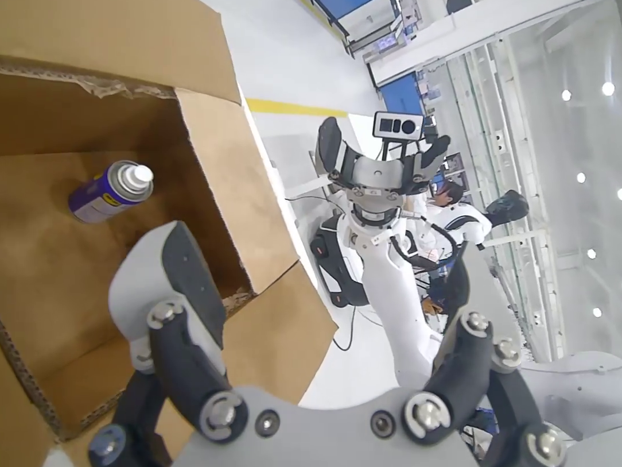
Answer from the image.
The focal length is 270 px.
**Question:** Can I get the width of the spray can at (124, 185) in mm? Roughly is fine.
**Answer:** ~41 mm.

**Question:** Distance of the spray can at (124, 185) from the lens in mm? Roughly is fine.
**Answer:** ~259 mm.

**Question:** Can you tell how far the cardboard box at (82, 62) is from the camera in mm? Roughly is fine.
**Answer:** ~196 mm.

